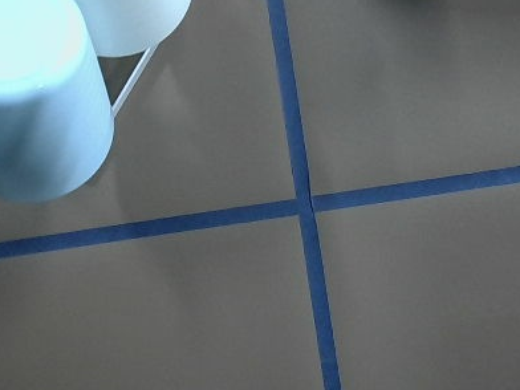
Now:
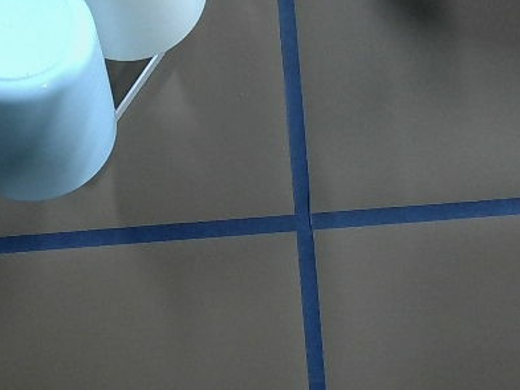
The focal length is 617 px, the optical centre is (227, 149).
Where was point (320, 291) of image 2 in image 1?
[326, 272]
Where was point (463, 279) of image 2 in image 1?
[467, 250]
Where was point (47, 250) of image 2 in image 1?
[53, 250]
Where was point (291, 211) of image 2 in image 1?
[292, 196]
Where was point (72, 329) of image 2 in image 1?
[84, 326]
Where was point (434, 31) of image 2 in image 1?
[422, 7]
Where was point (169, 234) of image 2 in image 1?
[173, 226]
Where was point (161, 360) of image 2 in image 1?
[174, 350]
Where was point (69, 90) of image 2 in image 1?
[64, 89]
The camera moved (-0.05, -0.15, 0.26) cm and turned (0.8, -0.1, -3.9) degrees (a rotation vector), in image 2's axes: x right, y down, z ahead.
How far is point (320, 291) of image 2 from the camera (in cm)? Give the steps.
In image 1: (326, 272)
Lens distortion: small
Corrected for the turn = (326, 272) rotated by (-0.8, 0.1, 3.9) degrees = (318, 288)
Parallax in y = 288 - 291 = -3 px, too small to triangulate
Depth ≈ 36.3 cm
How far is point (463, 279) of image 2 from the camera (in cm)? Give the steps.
In image 1: (467, 250)
Lens distortion: small
Corrected for the turn = (467, 250) rotated by (-0.8, 0.1, 3.9) degrees = (461, 275)
Parallax in y = 275 - 279 = -4 px, too small to triangulate
Depth ≈ 36.1 cm
